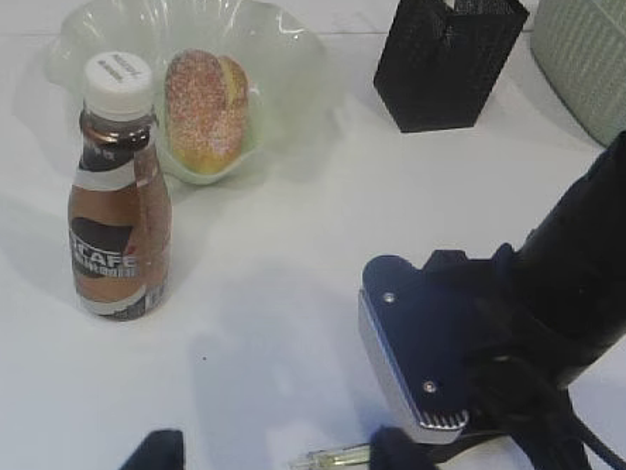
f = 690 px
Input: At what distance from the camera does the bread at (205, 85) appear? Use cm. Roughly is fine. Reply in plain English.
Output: From the viewpoint of this photo, the bread at (205, 85) is 49 centimetres away.
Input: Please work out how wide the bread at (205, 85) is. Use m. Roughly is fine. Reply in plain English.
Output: The width of the bread at (205, 85) is 0.06 metres.
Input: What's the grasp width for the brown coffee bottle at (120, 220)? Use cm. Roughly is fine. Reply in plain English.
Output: The width across the brown coffee bottle at (120, 220) works out to 5 centimetres.
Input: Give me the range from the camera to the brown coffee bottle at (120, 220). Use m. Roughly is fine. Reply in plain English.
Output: The camera is separated from the brown coffee bottle at (120, 220) by 0.36 metres.
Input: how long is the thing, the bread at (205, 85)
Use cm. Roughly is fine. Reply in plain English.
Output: The estimated length of the bread at (205, 85) is 9 centimetres.
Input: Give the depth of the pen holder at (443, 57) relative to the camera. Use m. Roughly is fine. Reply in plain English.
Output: Relative to the camera, the pen holder at (443, 57) sits at a depth of 0.54 metres.
